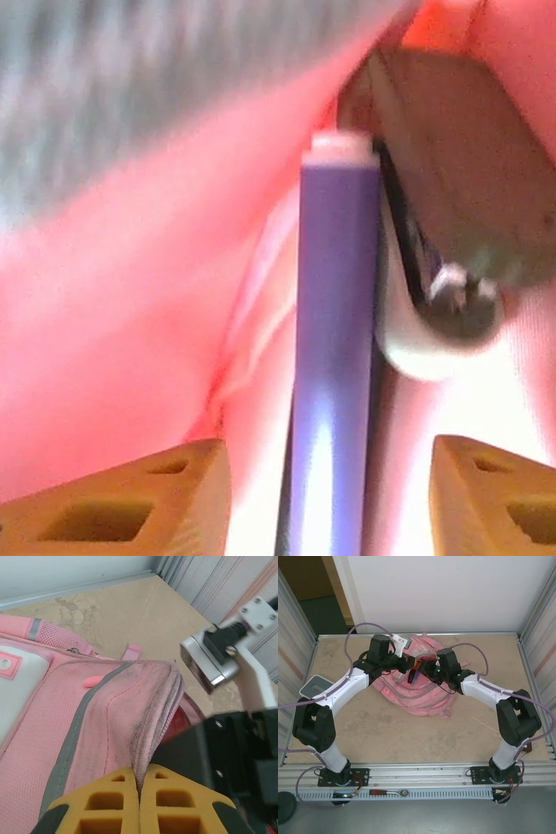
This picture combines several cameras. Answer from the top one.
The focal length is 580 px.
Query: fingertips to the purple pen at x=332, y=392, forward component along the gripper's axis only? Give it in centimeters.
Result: 2.1 centimeters
